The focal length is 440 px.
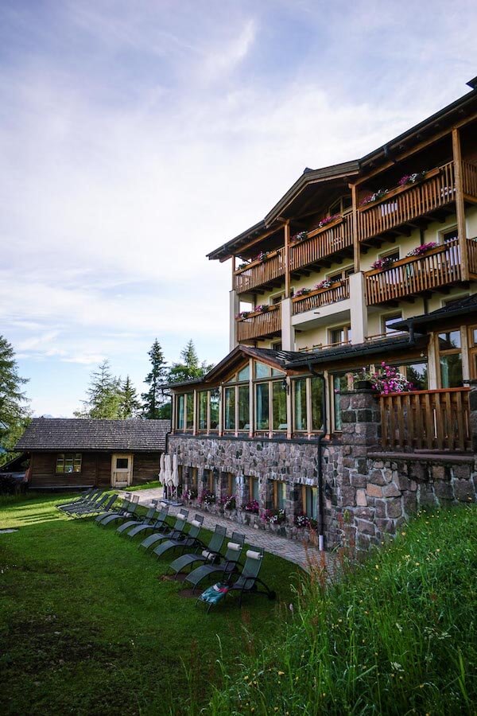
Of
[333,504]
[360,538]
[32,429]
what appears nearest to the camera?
[360,538]

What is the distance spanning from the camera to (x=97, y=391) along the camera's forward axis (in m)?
51.9

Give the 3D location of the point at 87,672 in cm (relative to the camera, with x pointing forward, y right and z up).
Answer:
(549, -188, -393)

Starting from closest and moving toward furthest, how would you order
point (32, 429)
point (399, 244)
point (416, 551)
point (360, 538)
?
1. point (416, 551)
2. point (360, 538)
3. point (399, 244)
4. point (32, 429)

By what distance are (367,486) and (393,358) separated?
478cm

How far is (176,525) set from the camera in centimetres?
1241

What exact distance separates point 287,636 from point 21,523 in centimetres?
1473

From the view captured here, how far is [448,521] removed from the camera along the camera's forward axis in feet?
18.8

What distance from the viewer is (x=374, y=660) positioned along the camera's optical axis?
320cm

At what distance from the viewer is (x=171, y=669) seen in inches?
220

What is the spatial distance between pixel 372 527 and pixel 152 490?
60.0 feet

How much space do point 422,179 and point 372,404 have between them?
827 centimetres

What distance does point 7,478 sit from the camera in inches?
957

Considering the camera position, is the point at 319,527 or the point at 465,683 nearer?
the point at 465,683

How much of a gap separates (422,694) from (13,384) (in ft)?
127

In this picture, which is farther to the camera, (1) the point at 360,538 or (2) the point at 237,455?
(2) the point at 237,455

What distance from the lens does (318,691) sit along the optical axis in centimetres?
290

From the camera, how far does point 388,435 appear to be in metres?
8.27

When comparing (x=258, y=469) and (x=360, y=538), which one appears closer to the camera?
(x=360, y=538)

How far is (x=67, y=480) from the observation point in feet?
82.0

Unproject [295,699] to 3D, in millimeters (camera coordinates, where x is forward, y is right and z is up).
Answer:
(3088, 400, -2401)

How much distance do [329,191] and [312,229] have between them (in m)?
1.79

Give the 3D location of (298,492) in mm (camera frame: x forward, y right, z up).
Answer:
(12992, 1776, -3987)
